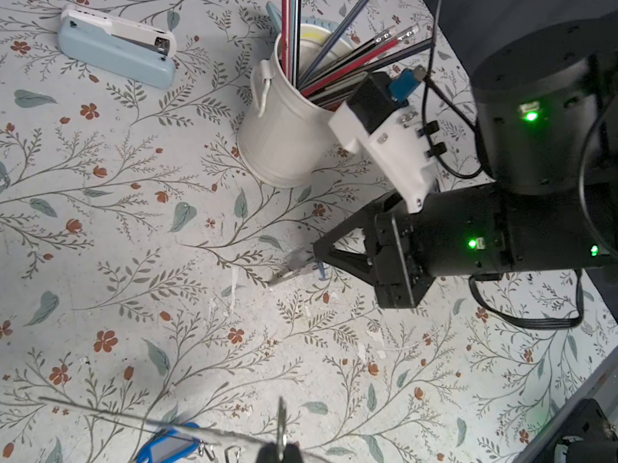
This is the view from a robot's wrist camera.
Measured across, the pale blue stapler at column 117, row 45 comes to 50 mm.
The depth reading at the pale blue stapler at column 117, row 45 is 354 mm.
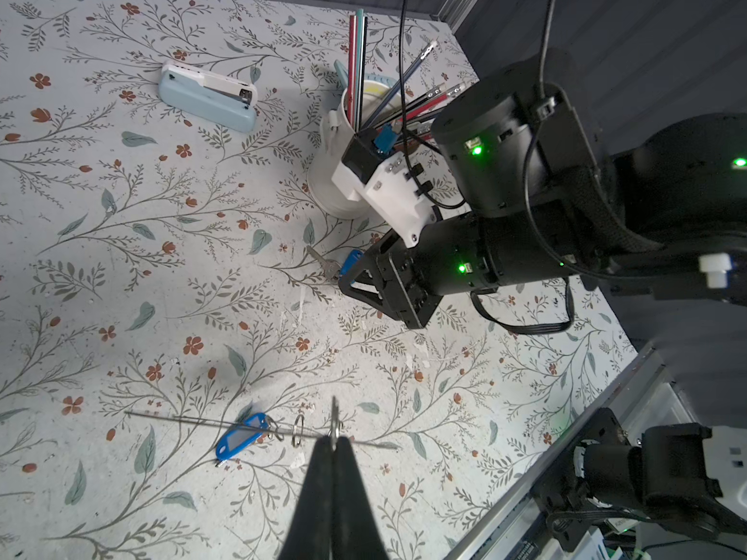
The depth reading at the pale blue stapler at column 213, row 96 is 361 mm.
